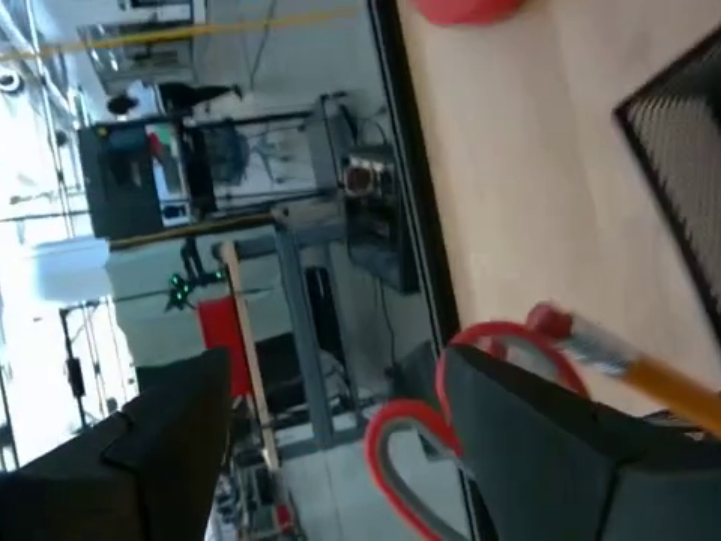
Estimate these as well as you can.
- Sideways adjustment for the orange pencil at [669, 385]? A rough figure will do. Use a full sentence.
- The lateral shift required before the jaws line up with the orange pencil at [669, 385] is 7 centimetres right.
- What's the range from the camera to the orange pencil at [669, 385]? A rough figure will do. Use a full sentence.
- The distance between the lens and the orange pencil at [669, 385] is 11 centimetres.
